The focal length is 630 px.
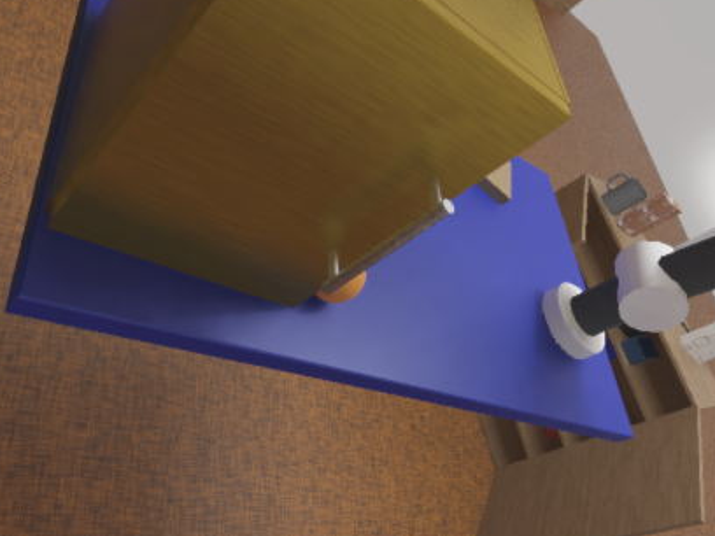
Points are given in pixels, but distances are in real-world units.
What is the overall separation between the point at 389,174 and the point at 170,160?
0.493ft

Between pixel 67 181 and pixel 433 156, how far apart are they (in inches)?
10.34

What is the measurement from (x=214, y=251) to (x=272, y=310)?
0.326 ft

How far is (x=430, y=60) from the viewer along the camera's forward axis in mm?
361

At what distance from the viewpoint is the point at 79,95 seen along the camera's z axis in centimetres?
53.7

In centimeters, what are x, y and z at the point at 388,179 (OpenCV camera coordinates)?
(2.2, -6.4, 45.0)

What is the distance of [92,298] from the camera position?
47.6cm

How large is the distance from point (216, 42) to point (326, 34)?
61 millimetres

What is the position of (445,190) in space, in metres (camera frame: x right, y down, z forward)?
(0.066, -0.058, 0.464)

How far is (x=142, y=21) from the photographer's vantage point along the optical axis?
42.8 centimetres

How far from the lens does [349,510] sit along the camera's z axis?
1.673 metres

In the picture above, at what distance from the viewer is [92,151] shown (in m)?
0.428

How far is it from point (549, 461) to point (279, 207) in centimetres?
175.9

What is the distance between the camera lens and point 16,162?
4.862 ft

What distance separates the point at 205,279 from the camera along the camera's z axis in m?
0.549

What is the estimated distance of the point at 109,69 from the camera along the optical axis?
46.7cm

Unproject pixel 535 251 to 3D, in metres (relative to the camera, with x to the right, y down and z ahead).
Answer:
(0.289, -0.028, 1.015)
